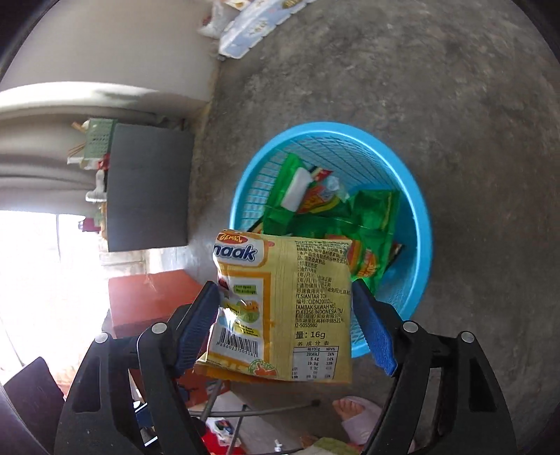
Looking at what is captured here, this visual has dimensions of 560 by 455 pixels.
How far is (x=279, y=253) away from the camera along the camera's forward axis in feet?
0.349

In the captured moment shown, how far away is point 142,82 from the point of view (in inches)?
21.67

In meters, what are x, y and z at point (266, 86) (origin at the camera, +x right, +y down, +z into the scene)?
(-0.053, -0.439, 0.550)

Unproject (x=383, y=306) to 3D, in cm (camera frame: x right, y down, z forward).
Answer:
(4.5, 3.4, 8.7)

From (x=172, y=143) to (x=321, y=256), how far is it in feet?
3.131

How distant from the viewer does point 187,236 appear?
36.68 inches

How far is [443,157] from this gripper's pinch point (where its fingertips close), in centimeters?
34.2

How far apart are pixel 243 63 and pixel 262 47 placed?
0.363 feet

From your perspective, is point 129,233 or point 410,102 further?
point 129,233

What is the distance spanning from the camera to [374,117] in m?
0.352

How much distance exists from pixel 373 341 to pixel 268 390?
28.32 inches

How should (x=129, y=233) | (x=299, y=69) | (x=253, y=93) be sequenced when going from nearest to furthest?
(x=299, y=69), (x=253, y=93), (x=129, y=233)

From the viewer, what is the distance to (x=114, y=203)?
66.5cm

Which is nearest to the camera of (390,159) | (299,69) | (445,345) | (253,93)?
(445,345)

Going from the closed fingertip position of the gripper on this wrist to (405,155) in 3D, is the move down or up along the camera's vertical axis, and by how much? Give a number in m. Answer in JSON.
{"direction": "up", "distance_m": 0.172}

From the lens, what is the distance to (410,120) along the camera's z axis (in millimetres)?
305

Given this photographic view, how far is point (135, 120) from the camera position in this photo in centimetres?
69.9

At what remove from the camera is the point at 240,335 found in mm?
100

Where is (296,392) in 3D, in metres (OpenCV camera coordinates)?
(0.036, 0.474, 0.515)

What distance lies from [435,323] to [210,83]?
1125 millimetres

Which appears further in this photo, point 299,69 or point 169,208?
point 169,208

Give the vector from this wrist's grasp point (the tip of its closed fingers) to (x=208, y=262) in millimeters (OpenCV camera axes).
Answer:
(-292, 81, 669)

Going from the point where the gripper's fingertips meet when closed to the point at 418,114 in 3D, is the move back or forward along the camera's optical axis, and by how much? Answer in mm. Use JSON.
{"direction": "forward", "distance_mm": 163}

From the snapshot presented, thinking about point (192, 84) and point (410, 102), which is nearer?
point (410, 102)

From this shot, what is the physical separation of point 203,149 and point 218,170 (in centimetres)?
17.9

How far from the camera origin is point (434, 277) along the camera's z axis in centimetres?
29.8

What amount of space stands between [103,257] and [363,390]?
7.638 feet
